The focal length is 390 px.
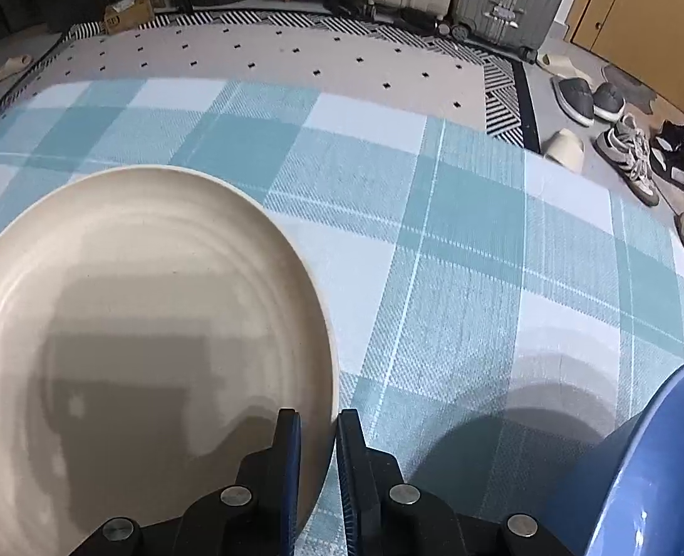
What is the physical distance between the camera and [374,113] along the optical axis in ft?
0.79

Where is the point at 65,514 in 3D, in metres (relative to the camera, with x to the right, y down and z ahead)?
(-0.119, 0.098, 0.108)

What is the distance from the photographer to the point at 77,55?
1087 mm

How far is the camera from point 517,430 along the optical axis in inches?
6.04

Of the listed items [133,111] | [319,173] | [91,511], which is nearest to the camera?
[91,511]

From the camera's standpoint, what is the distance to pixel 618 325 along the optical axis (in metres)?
0.18

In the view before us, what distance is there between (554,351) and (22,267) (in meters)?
0.28

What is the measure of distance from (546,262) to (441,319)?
7.8 centimetres

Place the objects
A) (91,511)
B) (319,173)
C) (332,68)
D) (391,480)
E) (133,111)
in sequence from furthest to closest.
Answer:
(332,68)
(133,111)
(319,173)
(91,511)
(391,480)

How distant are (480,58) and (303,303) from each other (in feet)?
4.33

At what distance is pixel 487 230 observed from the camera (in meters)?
0.20

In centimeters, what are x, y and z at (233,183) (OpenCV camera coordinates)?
(-6.0, -5.4, 20.6)

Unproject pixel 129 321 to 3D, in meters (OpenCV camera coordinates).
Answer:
(-0.091, 0.017, 0.147)

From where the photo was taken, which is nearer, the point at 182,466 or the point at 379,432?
the point at 182,466

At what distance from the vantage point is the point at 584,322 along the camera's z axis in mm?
181

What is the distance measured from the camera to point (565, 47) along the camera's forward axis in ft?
4.32

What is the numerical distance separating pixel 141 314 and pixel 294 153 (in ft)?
0.42

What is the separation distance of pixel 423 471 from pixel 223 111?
0.24 metres

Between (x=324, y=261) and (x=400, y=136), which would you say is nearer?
(x=324, y=261)

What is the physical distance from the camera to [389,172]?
21.5 cm

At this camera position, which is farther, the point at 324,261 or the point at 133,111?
the point at 133,111

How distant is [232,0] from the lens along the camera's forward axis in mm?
1209

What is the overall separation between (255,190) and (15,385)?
16.3 centimetres
